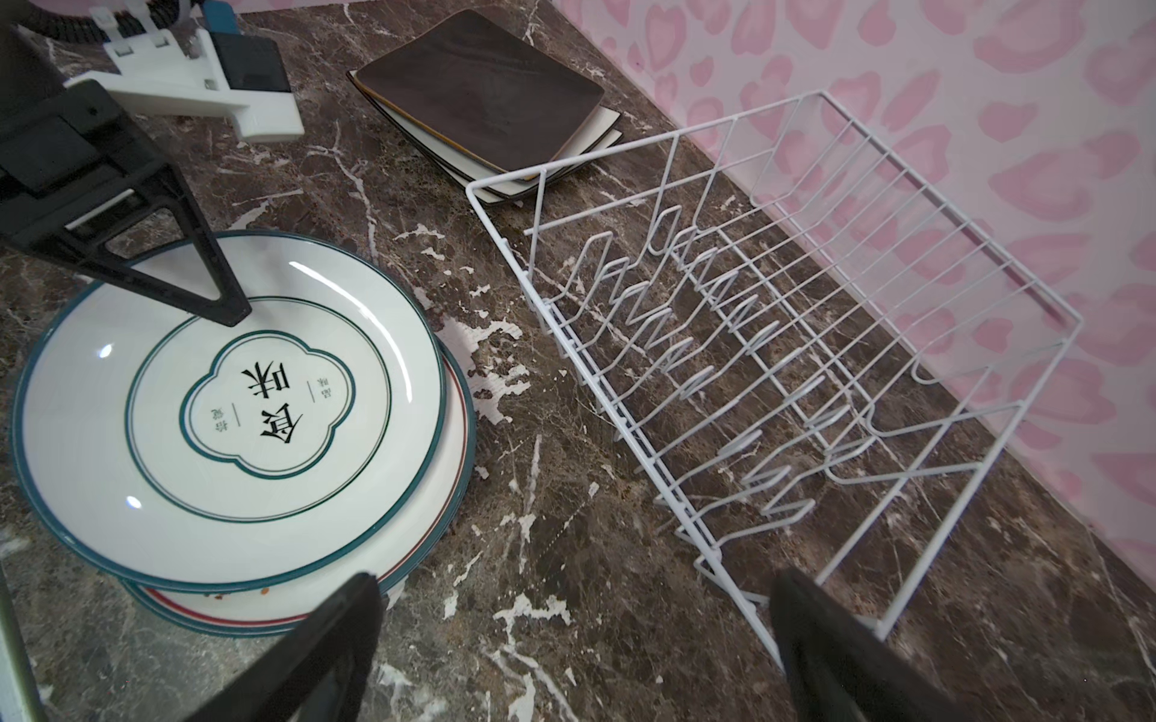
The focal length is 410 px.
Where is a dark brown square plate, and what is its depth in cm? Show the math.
Position in the image: (482, 80)
Edges: (406, 44), (568, 140)
Apparent size = sqrt((568 - 406)^2 + (140 - 44)^2) = 188 px
Physical size ≈ 20.0 cm
Distance = focal length * physical size / apparent size = 410 * 20.0 / 188 = 43.6 cm
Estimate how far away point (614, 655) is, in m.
0.269
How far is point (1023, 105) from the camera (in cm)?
35.6
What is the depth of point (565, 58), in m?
0.580
